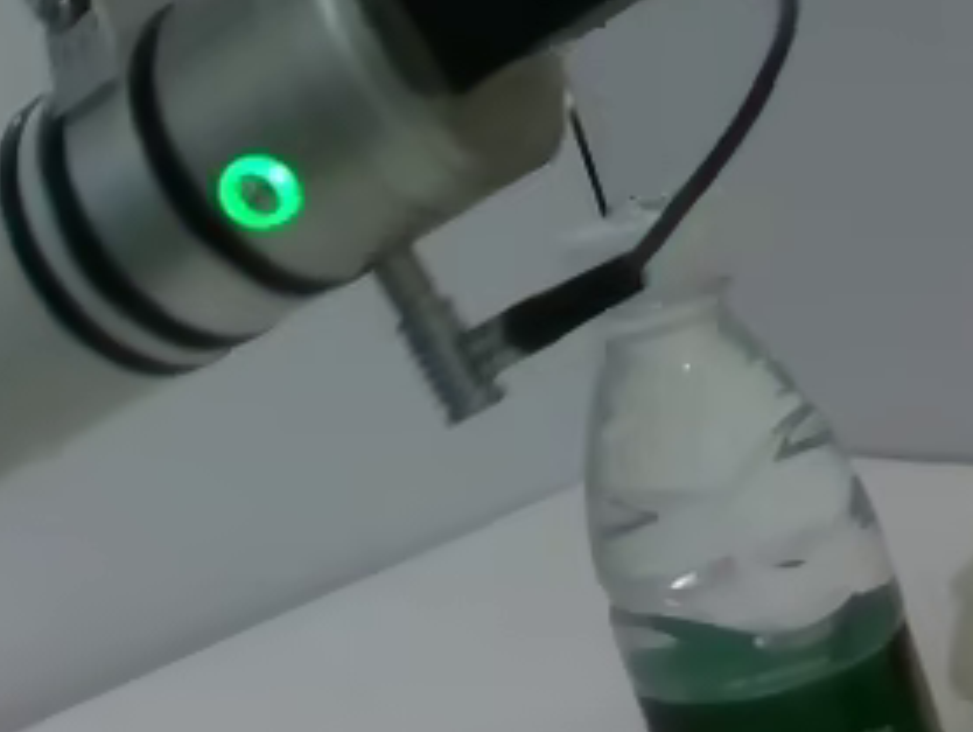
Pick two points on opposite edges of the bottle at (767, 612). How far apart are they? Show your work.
True size ~ 5.8 cm
Edges: (623, 658), (894, 573)
Size in the image = sqrt((894 - 623)**2 + (658 - 573)**2) = 284 px
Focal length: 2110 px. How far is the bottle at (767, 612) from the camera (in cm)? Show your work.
Distance from the camera = focal length * true size / size in the image = 2110 * 5.8 / 284 = 43.1 cm
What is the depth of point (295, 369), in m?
0.957
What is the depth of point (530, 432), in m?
0.994
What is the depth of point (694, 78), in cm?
92.5
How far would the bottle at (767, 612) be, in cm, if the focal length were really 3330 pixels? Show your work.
Distance from the camera = focal length * true size / size in the image = 3330 * 5.8 / 284 = 68.0 cm
